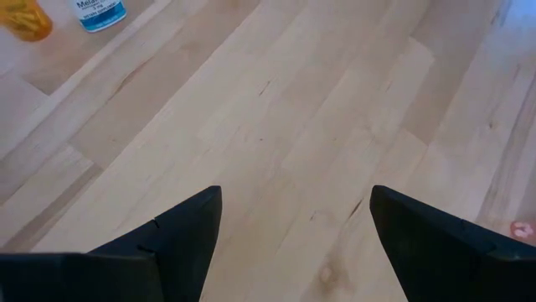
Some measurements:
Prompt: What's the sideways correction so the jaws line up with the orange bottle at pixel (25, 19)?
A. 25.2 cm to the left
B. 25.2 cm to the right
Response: A

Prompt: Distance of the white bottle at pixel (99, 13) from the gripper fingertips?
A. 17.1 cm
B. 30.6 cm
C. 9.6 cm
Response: B

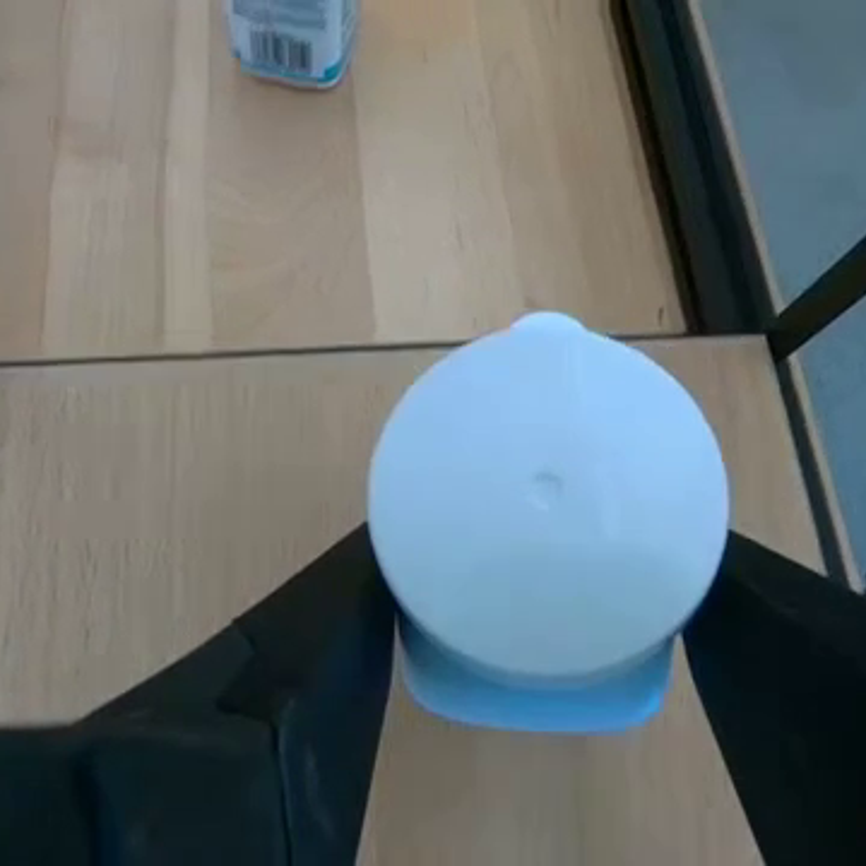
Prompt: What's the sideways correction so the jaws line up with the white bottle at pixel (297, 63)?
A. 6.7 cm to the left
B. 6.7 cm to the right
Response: A

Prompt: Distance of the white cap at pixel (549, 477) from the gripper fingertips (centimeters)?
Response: 2.8 cm

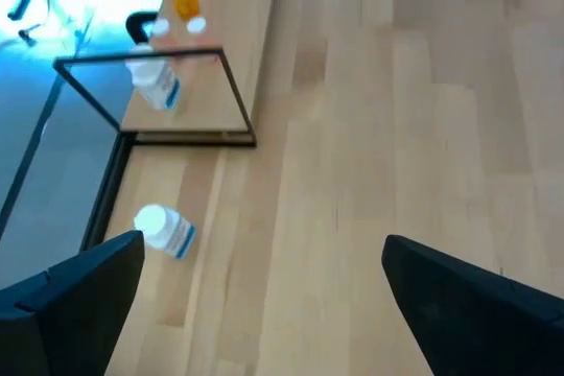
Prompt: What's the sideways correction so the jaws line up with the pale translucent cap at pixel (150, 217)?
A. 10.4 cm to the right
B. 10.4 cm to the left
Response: B

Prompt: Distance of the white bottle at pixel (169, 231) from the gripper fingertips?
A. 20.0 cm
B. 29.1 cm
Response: B

